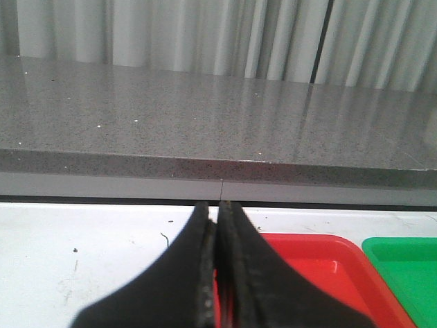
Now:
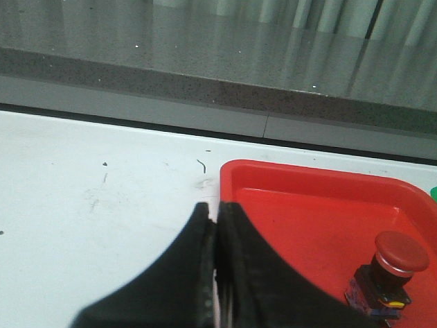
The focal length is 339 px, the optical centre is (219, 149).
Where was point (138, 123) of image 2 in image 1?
[104, 199]
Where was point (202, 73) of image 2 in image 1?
[160, 151]
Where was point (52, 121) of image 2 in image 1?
[23, 207]
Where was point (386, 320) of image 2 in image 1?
out of view
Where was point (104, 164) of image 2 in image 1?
[75, 250]
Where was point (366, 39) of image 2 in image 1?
[311, 83]
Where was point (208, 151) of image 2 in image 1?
[171, 222]
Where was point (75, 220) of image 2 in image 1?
[51, 315]
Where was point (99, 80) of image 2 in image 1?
[65, 167]
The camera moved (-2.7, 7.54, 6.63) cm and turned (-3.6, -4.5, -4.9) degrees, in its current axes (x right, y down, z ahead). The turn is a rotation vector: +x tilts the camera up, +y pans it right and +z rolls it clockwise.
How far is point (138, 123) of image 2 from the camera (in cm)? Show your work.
Same point in image 1: (104, 199)
Lens distortion: small
Without the rotation = (104, 199) rotated by (3.6, 4.5, 4.9) degrees = (131, 168)
Parallax in y = 168 - 123 = 45 px
Pixels from centre = 168 - 149 = 19 px
Depth = (focal length * move down - pixels from centre * move ahead) / parallax = (339 * 7.54 - 19 * 6.63) / 45 = (2556.06 - 125.97) / 45 = 2430.09 / 45 = 54.0 cm
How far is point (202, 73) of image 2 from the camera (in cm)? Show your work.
Same point in image 1: (160, 151)
Lens distortion: small
Without the rotation = (160, 151) rotated by (3.6, 4.5, 4.9) degrees = (188, 126)
Parallax in y = 126 - 73 = 53 px
Pixels from centre = 126 - 149 = -23 px
Depth = (focal length * move down - pixels from centre * move ahead) / parallax = (339 * 7.54 - (-23) * 6.63) / 53 = (2556.06 - (-152.49)) / 53 = 2708.55 / 53 = 51.1 cm
